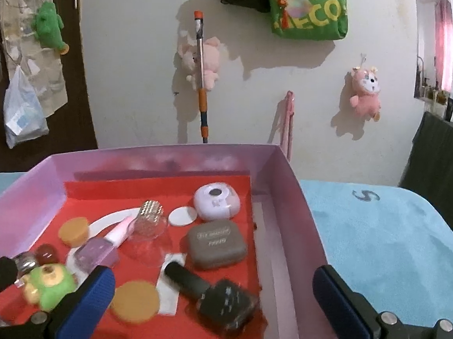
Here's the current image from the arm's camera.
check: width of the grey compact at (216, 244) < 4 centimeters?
Nope

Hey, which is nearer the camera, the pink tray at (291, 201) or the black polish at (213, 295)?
The black polish

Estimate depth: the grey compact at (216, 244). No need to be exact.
20 centimeters

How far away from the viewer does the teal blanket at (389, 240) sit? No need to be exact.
21 centimeters

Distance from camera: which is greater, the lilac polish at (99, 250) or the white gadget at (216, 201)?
The white gadget

